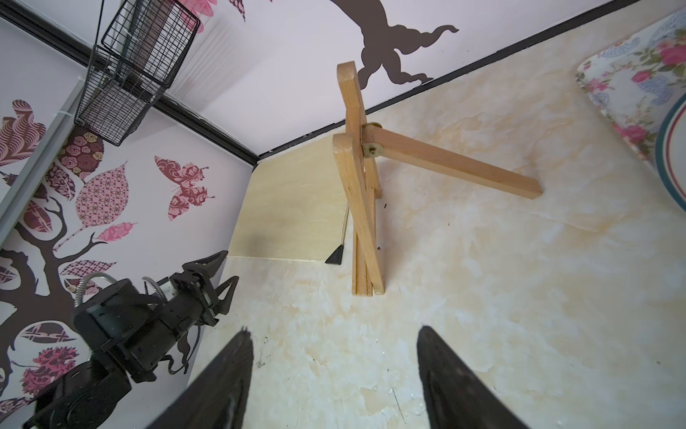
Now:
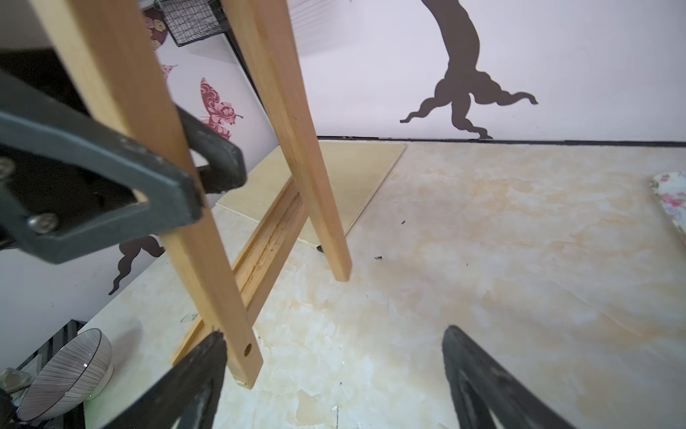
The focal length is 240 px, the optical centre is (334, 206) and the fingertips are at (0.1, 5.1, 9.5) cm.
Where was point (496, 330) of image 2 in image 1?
[488, 274]
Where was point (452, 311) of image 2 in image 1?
[450, 273]
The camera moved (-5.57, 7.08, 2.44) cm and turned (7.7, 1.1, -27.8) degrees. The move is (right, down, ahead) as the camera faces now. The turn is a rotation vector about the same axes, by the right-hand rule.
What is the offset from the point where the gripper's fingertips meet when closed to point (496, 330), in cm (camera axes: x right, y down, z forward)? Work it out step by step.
In image 1: (488, 274)
Lens distortion: small
With the camera's turn undone = (488, 274) rotated by (-7.7, -1.1, 27.8) degrees = (432, 377)
Shift in x = 432 - 496 = -64 px
Pixels from centre = 432 - 334 = 98 px
Depth = (focal length * move right - pixels from centre * move ahead) / shift = (240 * (-5.57) - 98 * 2.44) / (-64) = (-1336.8 - 239.12) / (-64) = -1575.92 / (-64) = 24.6 cm
Right of the camera ≈ 16.6 cm
Down from the camera ≈ 11.9 cm
From the fingertips = (right, down, depth) - fingertips = (16.6, 11.9, 24.6) - (0.1, 5.1, 9.5) = (16.5, 6.8, 15.1) cm
Would closing now pinch that exact spot? no
